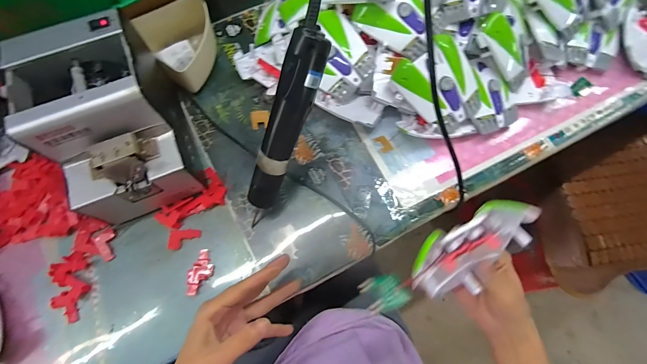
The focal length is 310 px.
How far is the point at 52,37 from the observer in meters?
0.322

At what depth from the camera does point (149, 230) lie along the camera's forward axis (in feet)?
1.311

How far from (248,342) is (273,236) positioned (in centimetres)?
14.4

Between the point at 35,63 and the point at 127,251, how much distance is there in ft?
0.745

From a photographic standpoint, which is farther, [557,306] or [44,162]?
[557,306]

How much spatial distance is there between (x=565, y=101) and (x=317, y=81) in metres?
0.386

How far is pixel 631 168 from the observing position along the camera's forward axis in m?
0.666

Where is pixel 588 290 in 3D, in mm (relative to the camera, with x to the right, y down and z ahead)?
(544, 223, 639)

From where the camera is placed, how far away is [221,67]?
48.8 centimetres

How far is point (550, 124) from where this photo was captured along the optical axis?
0.446m

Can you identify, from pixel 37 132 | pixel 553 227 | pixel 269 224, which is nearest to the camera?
pixel 37 132

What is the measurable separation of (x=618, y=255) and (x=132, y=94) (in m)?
0.858

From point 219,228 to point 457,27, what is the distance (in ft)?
1.348

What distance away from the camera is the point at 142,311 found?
0.373 meters

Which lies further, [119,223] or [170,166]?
[119,223]

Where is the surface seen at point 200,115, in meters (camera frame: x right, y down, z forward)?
(-0.180, -0.097, 0.456)

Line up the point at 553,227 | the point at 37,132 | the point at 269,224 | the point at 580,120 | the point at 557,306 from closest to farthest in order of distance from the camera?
the point at 37,132, the point at 269,224, the point at 580,120, the point at 553,227, the point at 557,306

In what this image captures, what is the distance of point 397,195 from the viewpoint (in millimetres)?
417

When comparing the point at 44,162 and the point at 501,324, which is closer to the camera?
the point at 501,324

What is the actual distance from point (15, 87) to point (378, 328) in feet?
1.780

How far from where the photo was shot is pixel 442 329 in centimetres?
102.7

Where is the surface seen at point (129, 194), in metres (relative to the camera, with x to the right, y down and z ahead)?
(-0.214, 0.013, 0.344)

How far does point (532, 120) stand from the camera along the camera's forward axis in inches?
17.74
